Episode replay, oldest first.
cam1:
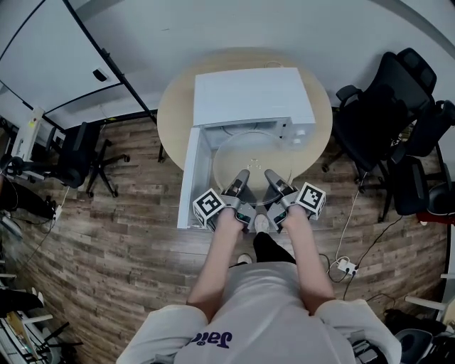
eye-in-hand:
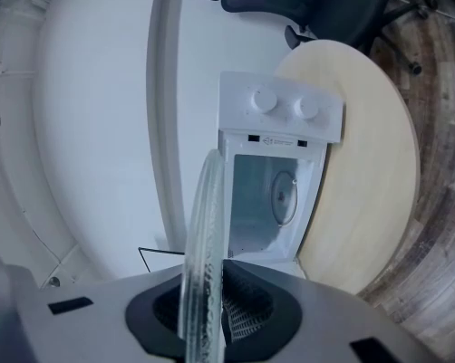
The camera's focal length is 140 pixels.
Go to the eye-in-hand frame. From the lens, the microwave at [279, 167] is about 17.9 inches away.
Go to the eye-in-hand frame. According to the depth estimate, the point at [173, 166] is 40.5 inches from the camera.
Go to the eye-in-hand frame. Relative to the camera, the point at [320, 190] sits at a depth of 12.1 inches.
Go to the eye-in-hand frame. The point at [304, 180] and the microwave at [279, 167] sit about 5.7 inches from each other.
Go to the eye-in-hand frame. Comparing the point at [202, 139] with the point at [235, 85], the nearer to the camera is the point at [235, 85].
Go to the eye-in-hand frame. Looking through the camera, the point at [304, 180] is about 12.5 inches away.
